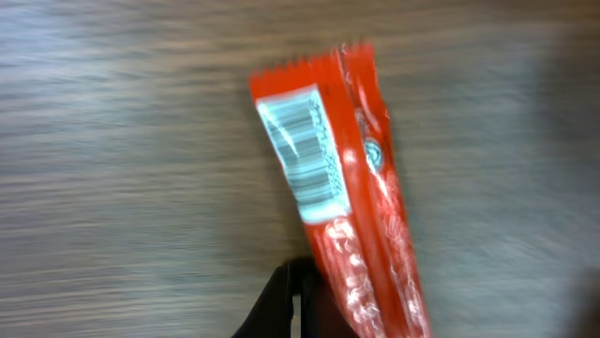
[request] For the spot at column 333, row 145 and the spot at column 22, row 307, whose distance to the camera is larger? Tell me briefly.
[reply] It's the spot at column 22, row 307.
[request] does the spot at column 232, row 39 exceed 130 mm in distance from the camera
[reply] No
[request] What's the z-distance of the spot at column 358, row 37 from the camera? Tell me briefly.
[reply] 79 mm or so.
[request] What distance separates the spot at column 487, row 220 from the camera? Tell me briefly.
[reply] About 94 mm from the camera.
